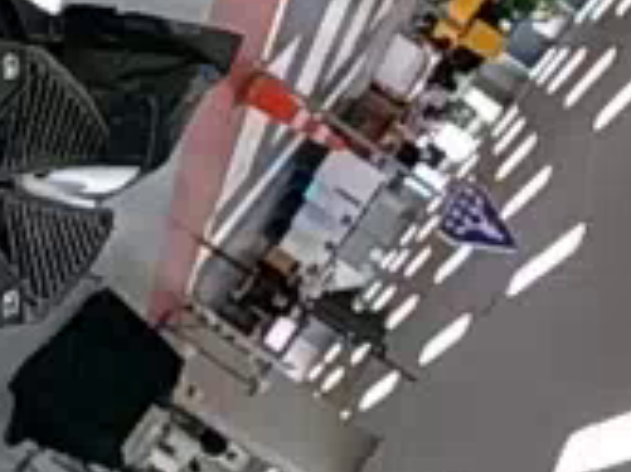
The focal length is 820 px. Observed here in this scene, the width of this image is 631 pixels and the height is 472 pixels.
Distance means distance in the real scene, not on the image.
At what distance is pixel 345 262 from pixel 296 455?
267.8cm

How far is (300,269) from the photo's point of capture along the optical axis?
937.4 centimetres

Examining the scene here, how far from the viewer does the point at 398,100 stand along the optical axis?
9429 millimetres

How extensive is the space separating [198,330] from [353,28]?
314.8cm

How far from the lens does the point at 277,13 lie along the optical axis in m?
4.695

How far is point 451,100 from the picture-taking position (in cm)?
968.1

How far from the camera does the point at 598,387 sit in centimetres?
414.5

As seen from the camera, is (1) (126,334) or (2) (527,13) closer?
(1) (126,334)

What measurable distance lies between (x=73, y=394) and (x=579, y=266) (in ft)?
10.869

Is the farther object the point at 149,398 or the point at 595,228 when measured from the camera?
the point at 595,228

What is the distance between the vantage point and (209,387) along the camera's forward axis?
7.675 m

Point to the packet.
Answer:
(156,100)

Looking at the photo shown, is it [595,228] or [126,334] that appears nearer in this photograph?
[126,334]

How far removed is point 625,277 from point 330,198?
16.258 feet

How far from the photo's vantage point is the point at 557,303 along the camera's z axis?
5469 millimetres

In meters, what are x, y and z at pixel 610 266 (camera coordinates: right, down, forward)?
(1.837, 0.187, 5.004)

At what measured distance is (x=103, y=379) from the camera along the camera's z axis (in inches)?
181.75

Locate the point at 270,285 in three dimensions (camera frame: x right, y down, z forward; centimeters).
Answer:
(-49.3, 54.0, 931.7)
